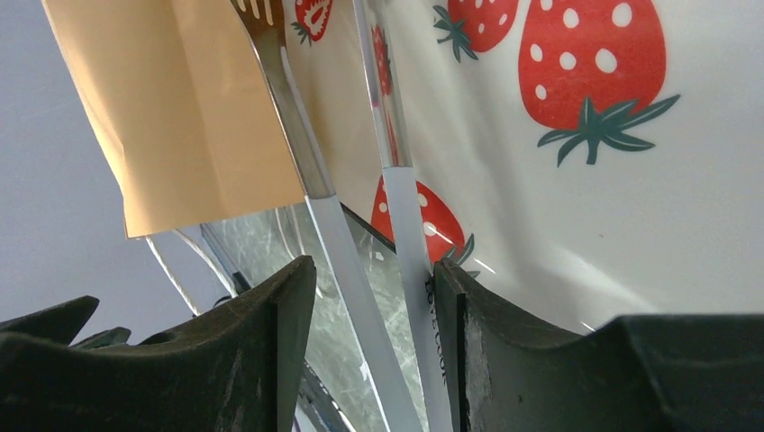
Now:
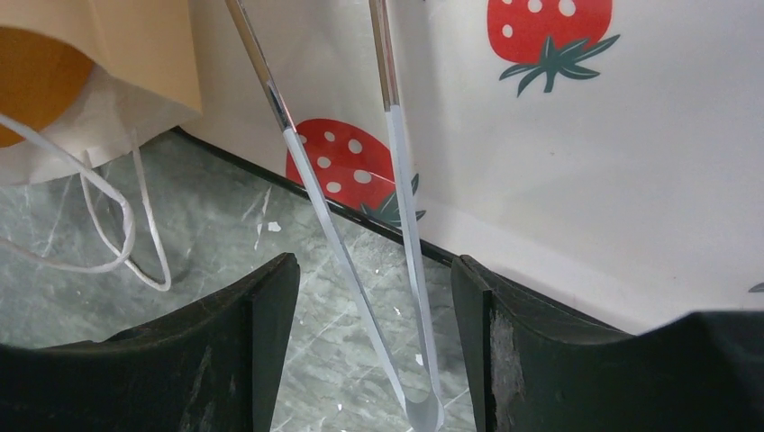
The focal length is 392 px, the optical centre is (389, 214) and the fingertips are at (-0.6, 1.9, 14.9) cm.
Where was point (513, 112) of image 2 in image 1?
[555, 184]
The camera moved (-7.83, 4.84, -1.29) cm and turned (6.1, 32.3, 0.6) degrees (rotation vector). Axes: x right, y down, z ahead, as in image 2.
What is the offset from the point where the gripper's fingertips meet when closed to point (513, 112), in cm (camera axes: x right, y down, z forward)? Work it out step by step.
Same point in image 1: (555, 184)
Lens distortion: small
Corrected for the turn = (555, 184) rotated by (-6.1, -32.3, -0.6) degrees = (324, 227)
Shift in x = 324 - 513 = -189 px
Pixels from centre = 324 - 389 = -65 px
Depth = (focal length * move right - pixels from centre * move ahead) / shift = (392 * (-7.83) - (-65) * (-1.29)) / (-189) = (-3069.36 - 83.85) / (-189) = -3153.21 / (-189) = 16.7 cm
Right of the camera = (x - centre x) * depth / focal length = (513 - 389) * 16.7 / 392 = 5.3 cm
Down from the camera = (y - centre y) * depth / focal length = (112 - 214) * 16.7 / 392 = -4.3 cm
Offset = (right, down, depth) - fingertips = (5.3, -4.3, 16.7) - (-0.6, 1.9, 14.9) = (5.9, -6.2, 1.8) cm
Between the fingers? no
